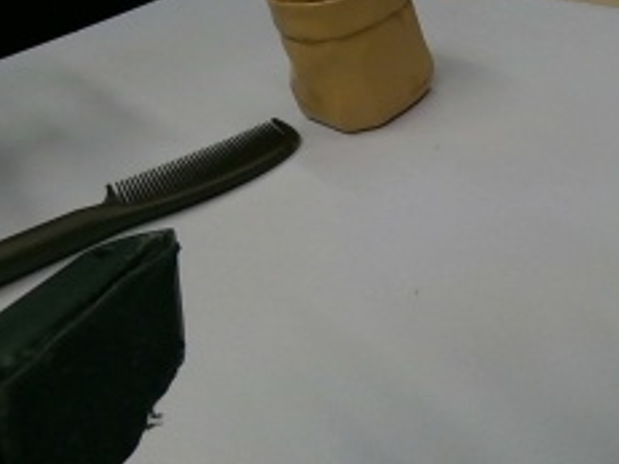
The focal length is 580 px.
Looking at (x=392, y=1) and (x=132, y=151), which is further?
(x=132, y=151)

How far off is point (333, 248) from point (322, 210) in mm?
29

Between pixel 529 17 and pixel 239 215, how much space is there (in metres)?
0.259

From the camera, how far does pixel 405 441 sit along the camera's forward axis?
0.605 feet

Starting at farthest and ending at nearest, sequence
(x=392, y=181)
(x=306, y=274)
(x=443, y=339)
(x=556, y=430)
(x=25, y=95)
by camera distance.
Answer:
(x=25, y=95)
(x=392, y=181)
(x=306, y=274)
(x=443, y=339)
(x=556, y=430)

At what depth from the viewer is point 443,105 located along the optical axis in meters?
0.331

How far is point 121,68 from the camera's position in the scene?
50.3cm

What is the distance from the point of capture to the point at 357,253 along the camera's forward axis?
0.841 ft

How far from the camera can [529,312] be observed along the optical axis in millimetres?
206

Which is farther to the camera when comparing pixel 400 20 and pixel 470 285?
pixel 400 20

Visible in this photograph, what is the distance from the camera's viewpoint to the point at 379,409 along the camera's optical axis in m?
0.196

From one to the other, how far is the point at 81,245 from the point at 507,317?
8.35 inches

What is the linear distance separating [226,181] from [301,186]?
0.136ft

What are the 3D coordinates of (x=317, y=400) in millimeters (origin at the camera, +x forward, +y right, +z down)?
(206, 4, 58)

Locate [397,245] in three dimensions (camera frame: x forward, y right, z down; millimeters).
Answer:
(253, 39, 6)

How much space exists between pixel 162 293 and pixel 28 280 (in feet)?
0.805

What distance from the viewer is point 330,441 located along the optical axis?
19.3 centimetres

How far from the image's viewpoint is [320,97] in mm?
325

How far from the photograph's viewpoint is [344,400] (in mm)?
203

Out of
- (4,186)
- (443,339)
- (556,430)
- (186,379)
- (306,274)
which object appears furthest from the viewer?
(4,186)

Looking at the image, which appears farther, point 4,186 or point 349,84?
point 4,186

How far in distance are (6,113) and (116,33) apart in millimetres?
144

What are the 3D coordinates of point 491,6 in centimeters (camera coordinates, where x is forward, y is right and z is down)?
(42.5, 14.0, -17.4)
